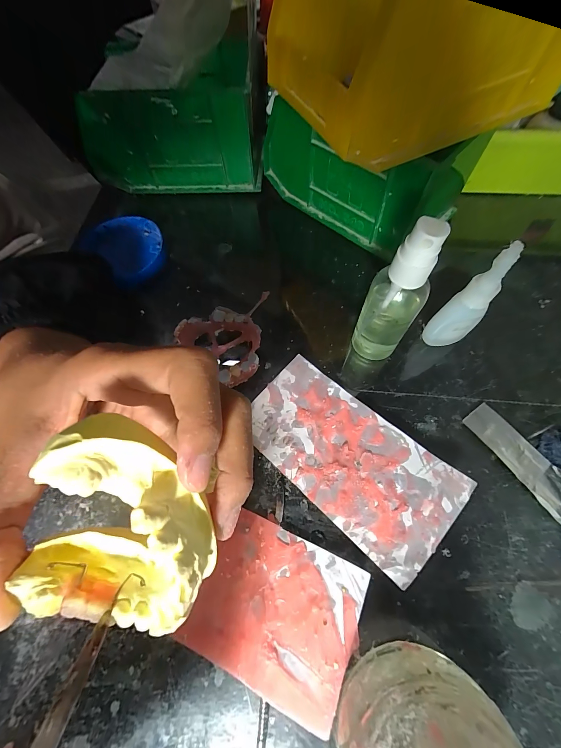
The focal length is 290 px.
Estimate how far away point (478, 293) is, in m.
0.189
